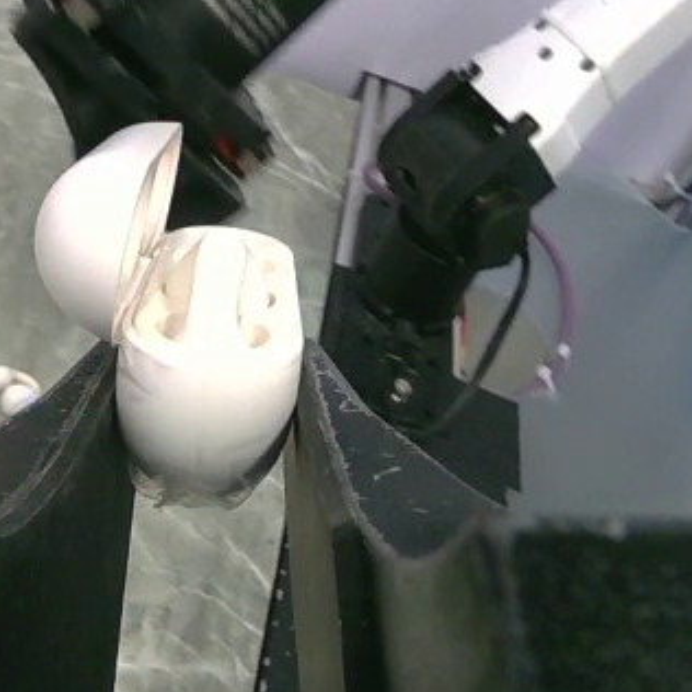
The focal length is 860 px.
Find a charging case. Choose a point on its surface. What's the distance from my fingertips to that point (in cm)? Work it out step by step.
Where the fingertips would meet: pixel (217, 352), depth ≈ 14.9 cm
Charging case: pixel (198, 301), depth ≈ 11.1 cm
Ahead = object depth - fingertip depth = 11.1 - 14.9 = -3.8 cm
Right of the fingertips ≈ -0.1 cm
Down from the fingertips ≈ -1.1 cm
Straight-line distance = sqrt(ahead^2 + right^2 + down^2) = sqrt((-3.8)^2 + (-0.1)^2 + (-1.1)^2) = 4.0 cm
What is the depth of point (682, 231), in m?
0.732
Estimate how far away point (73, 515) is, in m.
0.084
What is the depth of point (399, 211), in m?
0.496
